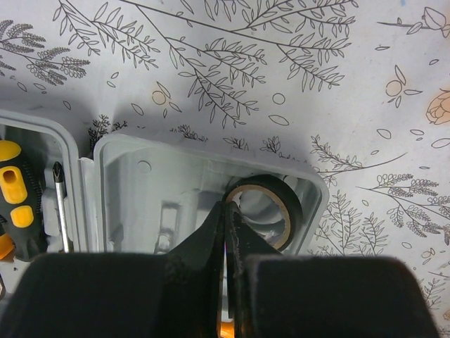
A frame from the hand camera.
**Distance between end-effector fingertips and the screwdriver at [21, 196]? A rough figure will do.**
11 cm away.

